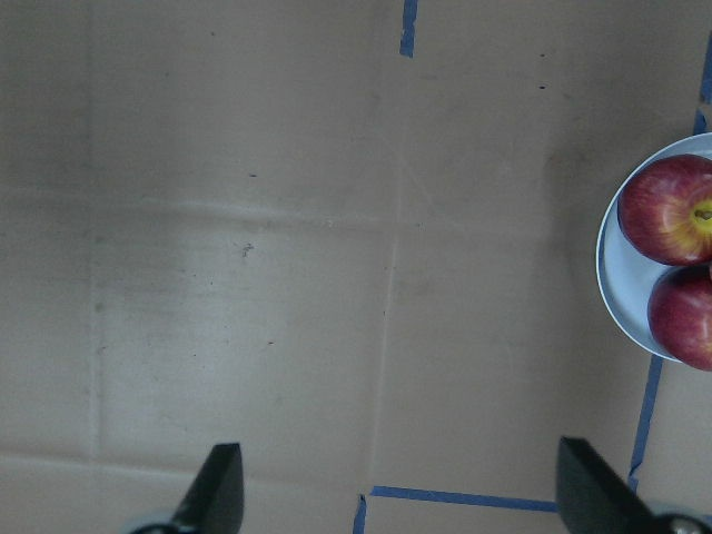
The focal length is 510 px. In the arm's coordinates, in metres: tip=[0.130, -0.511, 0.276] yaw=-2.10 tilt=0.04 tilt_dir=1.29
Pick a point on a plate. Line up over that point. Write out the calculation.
Plate: pixel (626, 275)
Spot straight below the gripper: (385, 303)
Offset right in the image ≈ 0.195 m
Offset up in the image ≈ 0.024 m
Image right, in the arm's axes = (cos(yaw), sin(yaw)) = (cos(-2.10), sin(-2.10)) = (-0.505, -0.863)
Image up, in the arm's axes = (-sin(yaw), cos(yaw)) = (0.863, -0.505)
Move = offset right · image right + offset up · image up = 0.195 · (-0.505, -0.863) + 0.024 · (0.863, -0.505) = (-0.078, -0.180) m
Goal = tip + move = (0.130, -0.511) + (-0.078, -0.180) = (0.052, -0.691) m
Length of the move = √((-0.078)² + (-0.180)²) = 0.196 m
Already lined up (within 0.02 m)? 0.196 ≥ 0.02, so no
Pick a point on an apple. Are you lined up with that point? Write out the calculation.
Apple: pixel (665, 200)
Spot straight below the gripper: (385, 303)
Offset right in the image ≈ 0.189 m
Offset up in the image ≈ 0.081 m
Image right, in the arm's axes = (cos(yaw), sin(yaw)) = (cos(-2.10), sin(-2.10)) = (-0.505, -0.863)
Image up, in the arm's axes = (-sin(yaw), cos(yaw)) = (0.863, -0.505)
Move = offset right · image right + offset up · image up = 0.189 · (-0.505, -0.863) + 0.081 · (0.863, -0.505) = (-0.026, -0.204) m
Goal = tip + move = (0.130, -0.511) + (-0.026, -0.204) = (0.104, -0.715) m
Length of the move = √((-0.026)² + (-0.204)²) = 0.206 m
Lined up (within 0.02 m)? 0.206 ≥ 0.02, so no
